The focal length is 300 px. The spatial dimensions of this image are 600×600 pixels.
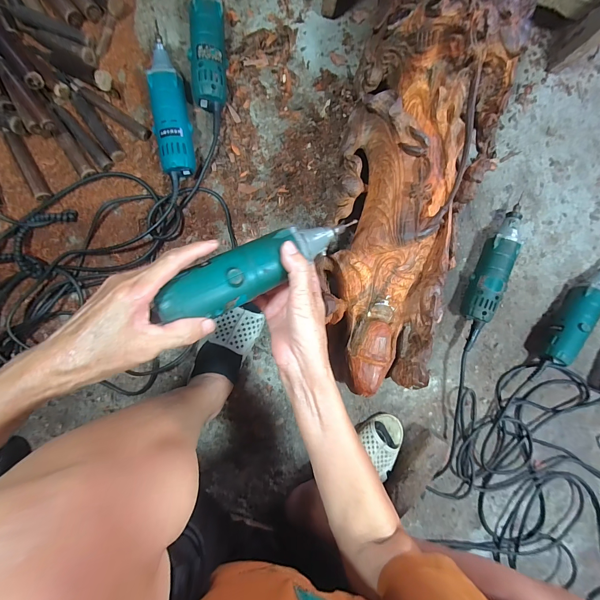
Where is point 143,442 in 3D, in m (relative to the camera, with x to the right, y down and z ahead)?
(-0.109, 0.099, 0.207)

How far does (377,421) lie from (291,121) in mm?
560

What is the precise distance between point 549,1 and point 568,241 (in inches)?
14.91

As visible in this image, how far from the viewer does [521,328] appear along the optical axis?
556 millimetres

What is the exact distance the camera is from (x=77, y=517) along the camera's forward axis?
0.137 m

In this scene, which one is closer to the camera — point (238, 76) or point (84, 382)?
point (84, 382)

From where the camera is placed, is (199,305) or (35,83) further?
(35,83)

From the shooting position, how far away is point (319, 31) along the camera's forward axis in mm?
513

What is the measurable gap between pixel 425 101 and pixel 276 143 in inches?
9.72

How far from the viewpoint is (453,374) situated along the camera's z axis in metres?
0.563

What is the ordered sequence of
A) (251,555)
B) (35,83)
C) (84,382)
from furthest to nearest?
(35,83) → (251,555) → (84,382)

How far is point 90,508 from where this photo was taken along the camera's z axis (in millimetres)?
143

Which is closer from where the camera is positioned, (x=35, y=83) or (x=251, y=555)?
(x=251, y=555)

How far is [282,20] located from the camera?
50.8cm

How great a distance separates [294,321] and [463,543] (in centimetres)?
63.5

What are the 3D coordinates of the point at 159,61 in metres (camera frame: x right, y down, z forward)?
(-0.215, -0.366, 0.458)

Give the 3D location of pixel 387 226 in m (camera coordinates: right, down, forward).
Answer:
(0.107, -0.090, 0.364)

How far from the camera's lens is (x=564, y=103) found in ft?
1.772

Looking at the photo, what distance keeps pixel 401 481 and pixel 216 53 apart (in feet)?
2.506

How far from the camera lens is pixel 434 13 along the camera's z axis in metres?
0.346

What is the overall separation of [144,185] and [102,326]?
1.226 ft

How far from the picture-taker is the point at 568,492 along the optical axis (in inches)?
23.25

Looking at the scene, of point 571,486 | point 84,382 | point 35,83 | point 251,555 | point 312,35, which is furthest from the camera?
point 571,486
